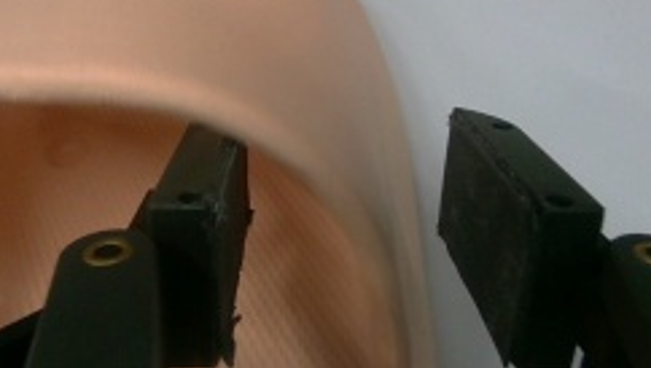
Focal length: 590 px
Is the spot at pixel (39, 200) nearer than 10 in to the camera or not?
Yep

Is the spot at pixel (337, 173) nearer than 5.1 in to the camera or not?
Yep

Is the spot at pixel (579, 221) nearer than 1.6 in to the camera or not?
Nope

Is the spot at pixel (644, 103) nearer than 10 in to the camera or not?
Yep

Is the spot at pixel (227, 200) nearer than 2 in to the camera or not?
Nope

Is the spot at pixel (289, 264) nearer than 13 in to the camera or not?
Yep

